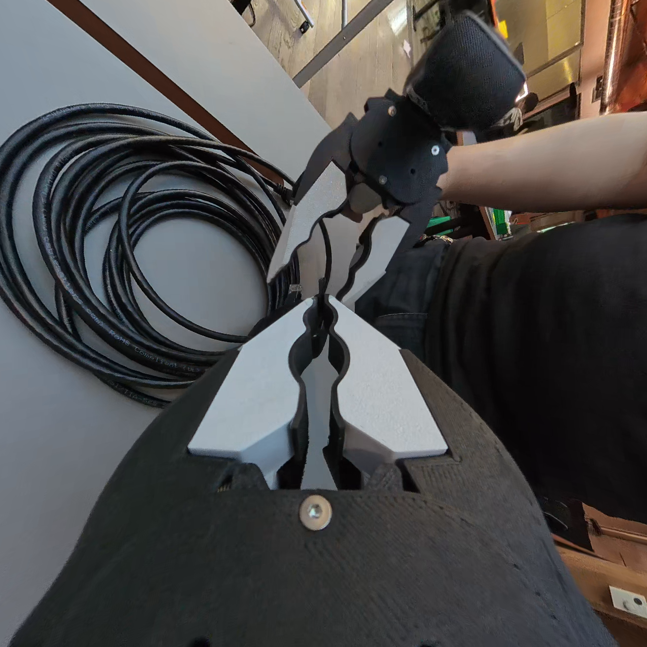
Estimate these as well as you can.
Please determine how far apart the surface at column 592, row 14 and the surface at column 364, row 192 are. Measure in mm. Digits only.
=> 8171
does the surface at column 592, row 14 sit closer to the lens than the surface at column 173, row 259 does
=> no
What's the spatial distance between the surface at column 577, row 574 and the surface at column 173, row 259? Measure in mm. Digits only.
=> 2473
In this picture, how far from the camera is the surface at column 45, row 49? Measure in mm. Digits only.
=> 169
